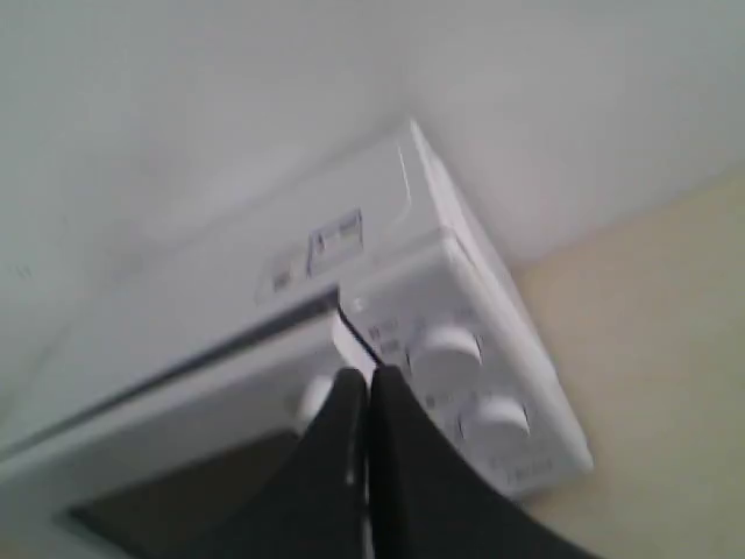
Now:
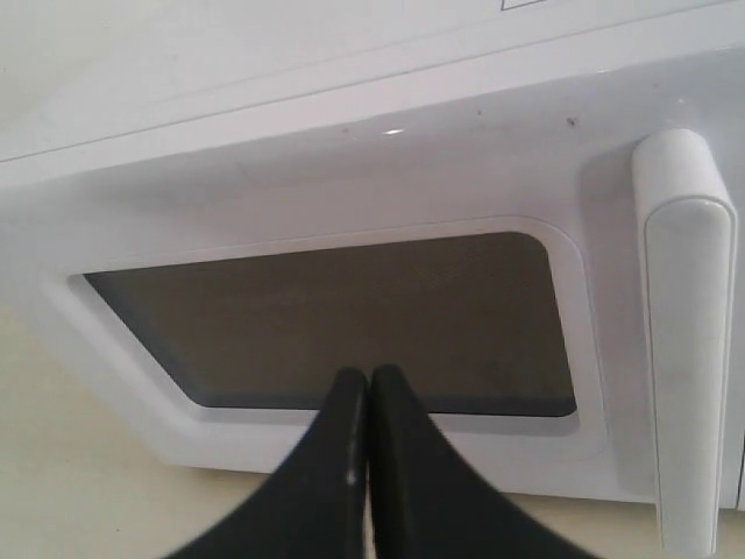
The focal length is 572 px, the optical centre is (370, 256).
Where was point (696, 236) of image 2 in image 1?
hidden
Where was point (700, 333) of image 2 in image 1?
hidden
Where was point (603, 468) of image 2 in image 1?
hidden
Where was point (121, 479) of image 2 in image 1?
out of view
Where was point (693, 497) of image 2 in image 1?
hidden
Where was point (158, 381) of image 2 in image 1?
out of view
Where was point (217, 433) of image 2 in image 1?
out of view
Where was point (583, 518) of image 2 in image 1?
out of view
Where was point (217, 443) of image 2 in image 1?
out of view
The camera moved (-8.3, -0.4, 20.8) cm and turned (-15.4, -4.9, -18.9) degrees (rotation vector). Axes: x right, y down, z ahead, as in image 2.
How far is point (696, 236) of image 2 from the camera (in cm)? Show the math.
Same point in image 1: hidden, so can't triangulate
Depth ≈ 14.0 cm
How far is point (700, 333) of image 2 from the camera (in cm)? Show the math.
Same point in image 1: hidden, so can't triangulate
Depth ≈ 16.1 cm
